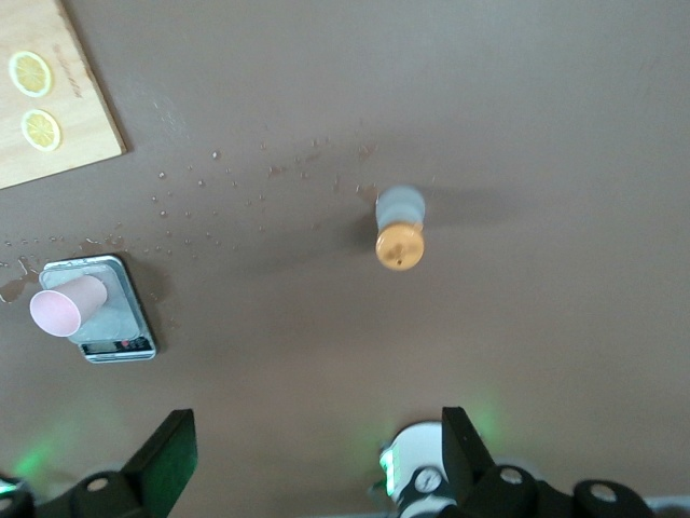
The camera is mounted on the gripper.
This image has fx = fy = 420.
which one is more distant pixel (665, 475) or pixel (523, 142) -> Pixel (665, 475)
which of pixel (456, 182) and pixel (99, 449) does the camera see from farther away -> Pixel (99, 449)
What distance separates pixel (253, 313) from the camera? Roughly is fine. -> 28 inches
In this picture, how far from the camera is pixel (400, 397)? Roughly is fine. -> 29 inches
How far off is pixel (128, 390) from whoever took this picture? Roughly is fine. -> 32 inches
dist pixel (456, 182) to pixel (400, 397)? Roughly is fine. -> 15 inches
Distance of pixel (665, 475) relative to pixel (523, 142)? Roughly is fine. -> 26 inches
